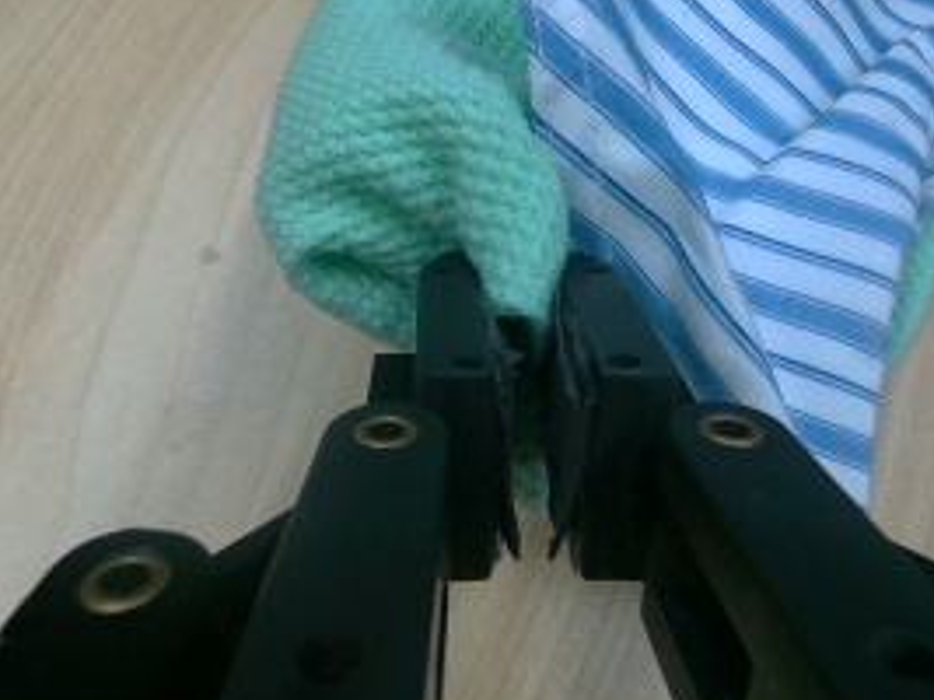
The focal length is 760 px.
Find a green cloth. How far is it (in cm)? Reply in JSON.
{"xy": [411, 176], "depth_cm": 9.8}
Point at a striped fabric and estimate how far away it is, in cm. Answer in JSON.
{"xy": [781, 47], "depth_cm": 12.1}
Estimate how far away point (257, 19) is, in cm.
18.4
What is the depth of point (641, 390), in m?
0.08
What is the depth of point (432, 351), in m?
0.08
